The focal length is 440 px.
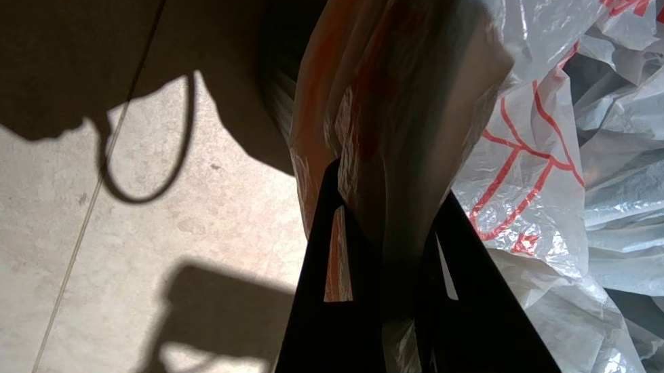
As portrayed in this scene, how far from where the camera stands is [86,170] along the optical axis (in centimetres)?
34.3

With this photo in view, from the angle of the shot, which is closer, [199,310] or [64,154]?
[64,154]

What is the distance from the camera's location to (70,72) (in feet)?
1.04

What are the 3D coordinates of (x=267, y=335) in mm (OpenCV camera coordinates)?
(-66, 151, 454)

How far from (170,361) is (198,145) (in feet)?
0.71

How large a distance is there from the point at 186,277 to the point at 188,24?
215mm

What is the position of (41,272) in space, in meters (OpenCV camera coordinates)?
(-0.233, 0.069, 0.360)

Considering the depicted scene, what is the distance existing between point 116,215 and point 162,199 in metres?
0.04

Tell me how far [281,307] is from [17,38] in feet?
1.01

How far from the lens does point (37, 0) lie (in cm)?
29.5

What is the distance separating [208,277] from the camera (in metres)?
0.41

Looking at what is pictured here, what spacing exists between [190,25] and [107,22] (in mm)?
55

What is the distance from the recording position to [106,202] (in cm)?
35.6

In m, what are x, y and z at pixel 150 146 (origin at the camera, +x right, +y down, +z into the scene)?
(-0.143, -0.032, 0.352)

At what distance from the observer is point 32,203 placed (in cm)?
33.9

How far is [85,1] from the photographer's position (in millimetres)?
304

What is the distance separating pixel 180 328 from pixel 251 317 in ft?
0.22

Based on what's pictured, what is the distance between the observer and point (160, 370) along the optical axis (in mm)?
428

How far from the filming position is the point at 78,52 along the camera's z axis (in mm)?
313

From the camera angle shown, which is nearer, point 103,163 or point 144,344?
point 103,163
